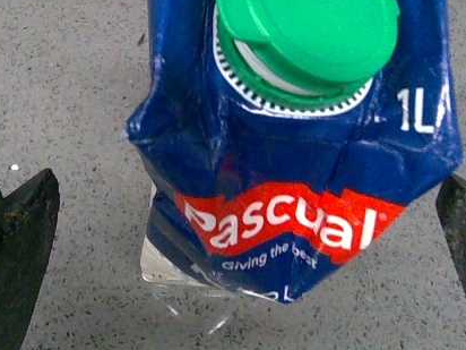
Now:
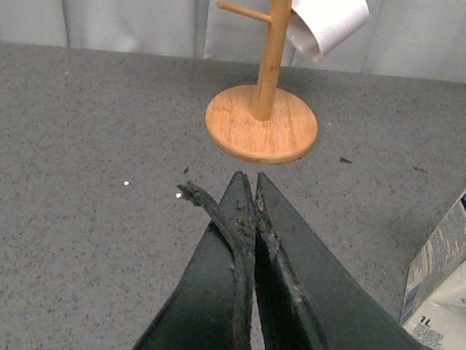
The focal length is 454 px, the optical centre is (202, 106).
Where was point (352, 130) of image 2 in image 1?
out of view
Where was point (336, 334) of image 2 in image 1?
on the gripper
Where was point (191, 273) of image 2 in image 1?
on the gripper
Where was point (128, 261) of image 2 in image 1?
hidden
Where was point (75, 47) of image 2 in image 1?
out of view
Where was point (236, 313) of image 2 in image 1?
on the gripper
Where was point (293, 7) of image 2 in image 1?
out of view
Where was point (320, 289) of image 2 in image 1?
on the gripper
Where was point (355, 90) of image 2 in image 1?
out of view
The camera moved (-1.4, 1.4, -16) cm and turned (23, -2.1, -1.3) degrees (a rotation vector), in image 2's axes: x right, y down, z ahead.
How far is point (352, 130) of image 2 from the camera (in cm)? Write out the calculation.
In image 1: out of view, so can't triangulate
Depth by eye ≈ 53.8 cm
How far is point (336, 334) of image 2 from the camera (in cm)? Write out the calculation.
In image 1: it moves with the camera, so can't triangulate
Depth by eye ≈ 5.8 cm
